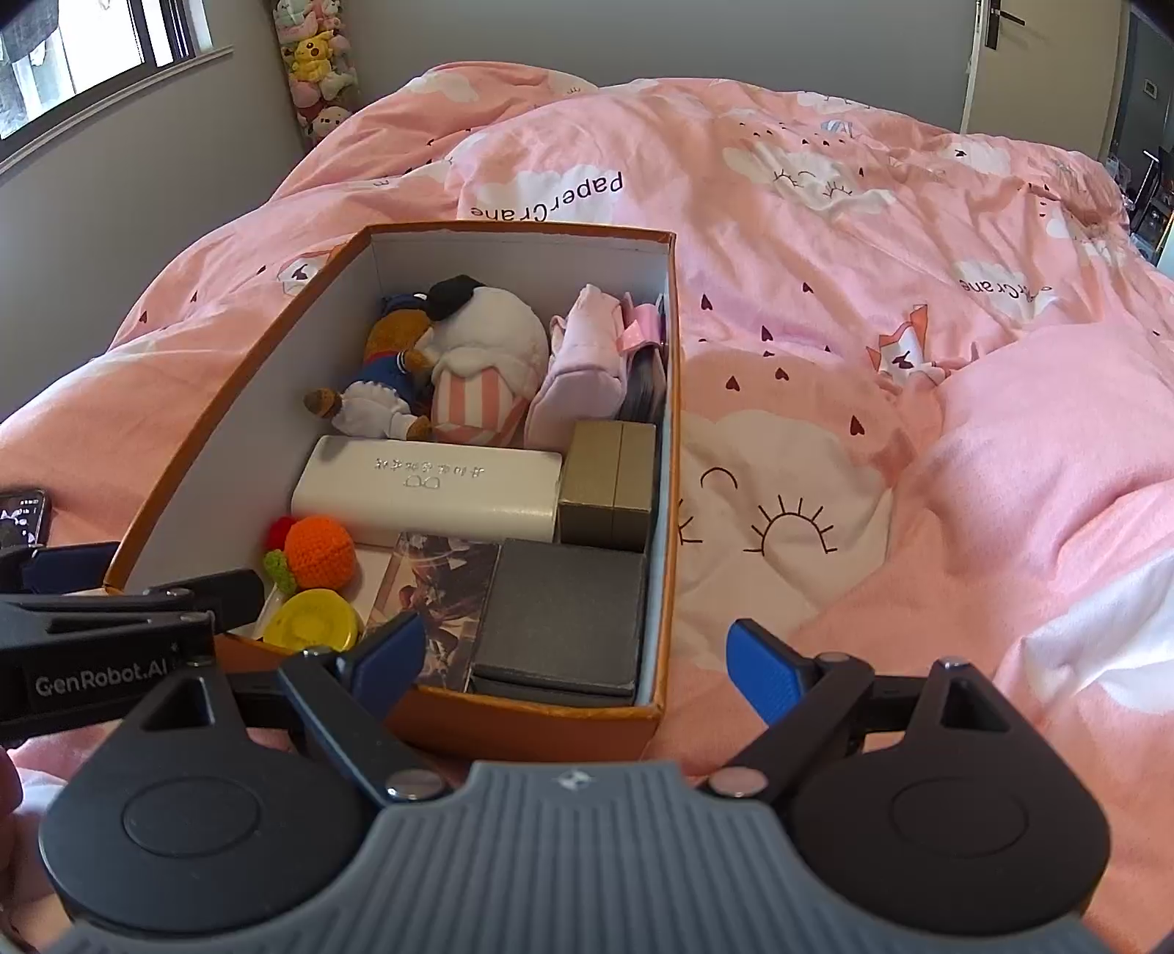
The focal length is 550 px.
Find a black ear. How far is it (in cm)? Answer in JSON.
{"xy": [450, 296], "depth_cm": 31.6}
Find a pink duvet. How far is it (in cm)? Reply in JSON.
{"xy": [927, 428], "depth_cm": 33.1}
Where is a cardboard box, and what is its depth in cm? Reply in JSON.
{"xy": [238, 465], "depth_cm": 24.6}
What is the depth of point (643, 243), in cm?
33.1
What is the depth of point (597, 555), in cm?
26.5
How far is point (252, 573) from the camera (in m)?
0.168
